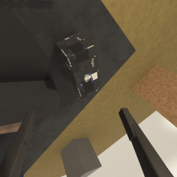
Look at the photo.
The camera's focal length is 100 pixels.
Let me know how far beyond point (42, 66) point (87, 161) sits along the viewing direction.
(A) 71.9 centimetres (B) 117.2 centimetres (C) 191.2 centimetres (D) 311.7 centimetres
(C)
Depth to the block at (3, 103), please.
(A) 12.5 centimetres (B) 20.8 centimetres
(A)
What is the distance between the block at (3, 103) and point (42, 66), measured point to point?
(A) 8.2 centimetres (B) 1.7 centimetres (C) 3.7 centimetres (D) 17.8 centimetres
(A)
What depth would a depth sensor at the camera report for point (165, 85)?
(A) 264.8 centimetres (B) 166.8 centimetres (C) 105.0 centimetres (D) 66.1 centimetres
(B)
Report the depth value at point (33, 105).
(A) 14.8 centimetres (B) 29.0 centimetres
(A)
